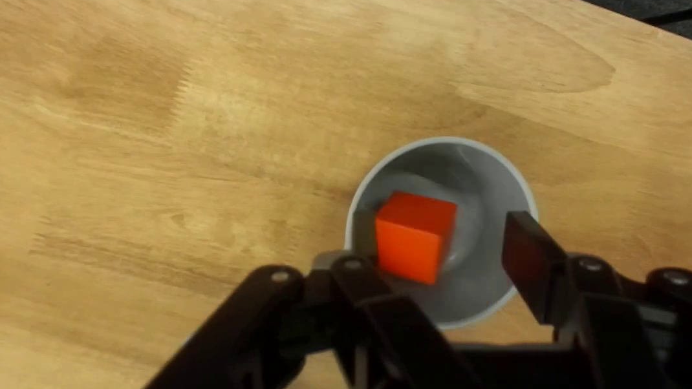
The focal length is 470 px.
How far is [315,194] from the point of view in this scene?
0.865 feet

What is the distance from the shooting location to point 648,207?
0.900 ft

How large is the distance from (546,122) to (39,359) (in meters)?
0.310

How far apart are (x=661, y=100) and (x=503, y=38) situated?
100 mm

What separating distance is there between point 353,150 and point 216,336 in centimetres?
17.6

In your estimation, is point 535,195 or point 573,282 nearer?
point 573,282

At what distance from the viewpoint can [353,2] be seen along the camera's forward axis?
253mm

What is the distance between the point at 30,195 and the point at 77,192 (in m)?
0.024

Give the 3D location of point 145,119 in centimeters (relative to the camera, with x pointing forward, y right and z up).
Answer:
(25.4, -10.7, 4.0)

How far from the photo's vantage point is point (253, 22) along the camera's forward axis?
0.827ft

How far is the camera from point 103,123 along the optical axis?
25.4 cm

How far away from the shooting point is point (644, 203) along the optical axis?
27.4 centimetres

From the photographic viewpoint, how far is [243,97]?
0.256 m

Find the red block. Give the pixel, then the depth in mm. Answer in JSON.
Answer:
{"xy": [415, 237], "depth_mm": 220}

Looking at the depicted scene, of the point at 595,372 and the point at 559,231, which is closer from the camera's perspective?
the point at 595,372

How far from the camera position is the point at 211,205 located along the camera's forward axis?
0.856 feet

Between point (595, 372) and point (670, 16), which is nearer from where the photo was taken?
point (595, 372)

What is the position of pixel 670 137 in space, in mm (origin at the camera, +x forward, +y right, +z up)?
(271, 187, 33)
